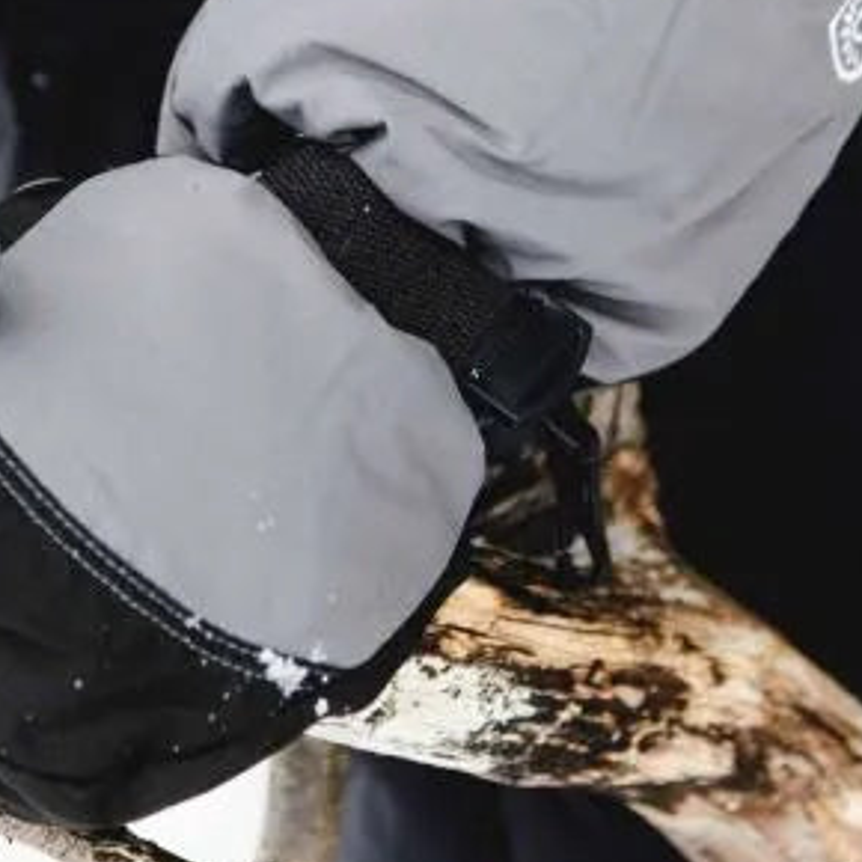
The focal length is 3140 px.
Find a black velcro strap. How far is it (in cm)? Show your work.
Position in the image: (435, 286)
Edge pixels: (274, 156), (566, 396)
Size in pixels = sqrt((566 - 274)^2 + (396 - 156)^2) = 378 px
Actual size: about 7.5 cm
Distance from the camera = focal length * actual size / size in pixels = 3140 * 7.5 / 378 = 62.3 cm
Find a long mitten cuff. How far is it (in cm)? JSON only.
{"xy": [554, 25], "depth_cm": 62.7}
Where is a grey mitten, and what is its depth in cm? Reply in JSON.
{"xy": [301, 340], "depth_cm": 60.0}
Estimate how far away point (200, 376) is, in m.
0.591
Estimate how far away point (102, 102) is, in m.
0.897
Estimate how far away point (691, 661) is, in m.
0.768
